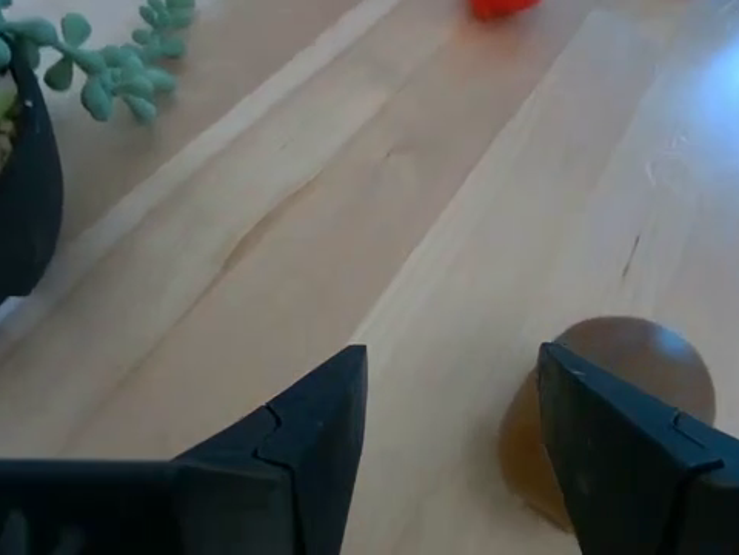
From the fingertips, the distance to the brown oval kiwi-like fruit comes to 2.5 inches.
